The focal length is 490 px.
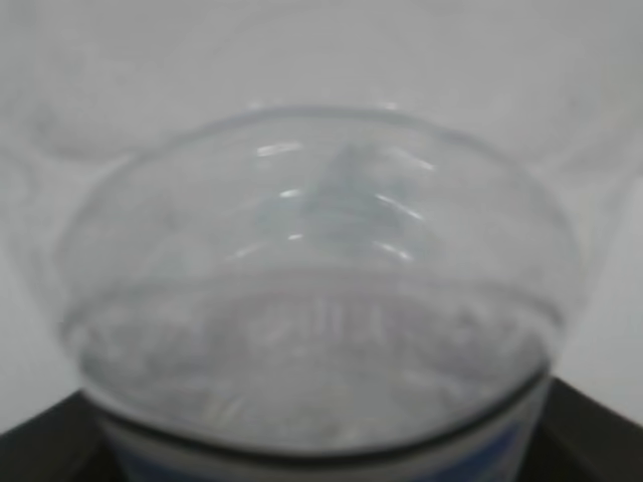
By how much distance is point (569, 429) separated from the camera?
2.74 inches

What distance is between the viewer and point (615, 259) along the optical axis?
22.9cm

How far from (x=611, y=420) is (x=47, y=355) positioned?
0.219 meters

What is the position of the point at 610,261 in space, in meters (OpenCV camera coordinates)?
(0.132, 0.018, 0.229)

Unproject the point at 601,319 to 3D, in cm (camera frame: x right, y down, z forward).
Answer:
(11.3, 4.0, 20.3)

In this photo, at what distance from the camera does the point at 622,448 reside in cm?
6.5

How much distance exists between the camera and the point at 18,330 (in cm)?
22.9

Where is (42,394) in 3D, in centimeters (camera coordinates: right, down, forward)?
(-11.3, 6.9, 20.1)

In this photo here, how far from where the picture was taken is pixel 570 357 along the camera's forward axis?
0.191m

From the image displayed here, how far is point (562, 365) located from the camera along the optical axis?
0.619 ft

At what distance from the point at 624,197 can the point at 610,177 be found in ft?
0.070

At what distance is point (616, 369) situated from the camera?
18.5 cm

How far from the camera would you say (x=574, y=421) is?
2.80 inches

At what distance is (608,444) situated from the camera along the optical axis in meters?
0.066
